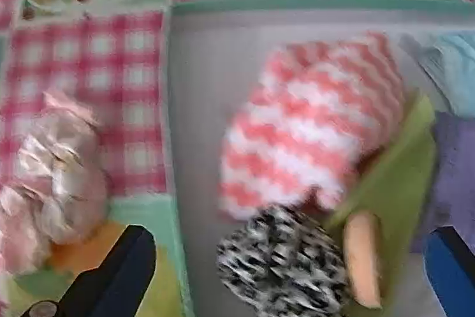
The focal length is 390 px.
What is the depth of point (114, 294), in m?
0.080
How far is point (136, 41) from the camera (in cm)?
24.0
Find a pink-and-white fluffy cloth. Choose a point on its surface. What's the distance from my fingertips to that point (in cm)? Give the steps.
Where the fingertips would meet: pixel (287, 228), depth: about 13.1 cm
Pink-and-white fluffy cloth: pixel (326, 104), depth: about 18.7 cm
Forward = object depth - fingertip depth = 18.7 - 13.1 = 5.6 cm
Right of the fingertips: about 1.9 cm
Down from the fingertips: about -4.6 cm
Distance = sqrt(forward^2 + right^2 + down^2) = sqrt(5.6^2 + 1.9^2 + (-4.6)^2) = 7.5 cm
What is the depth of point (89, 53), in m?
0.231
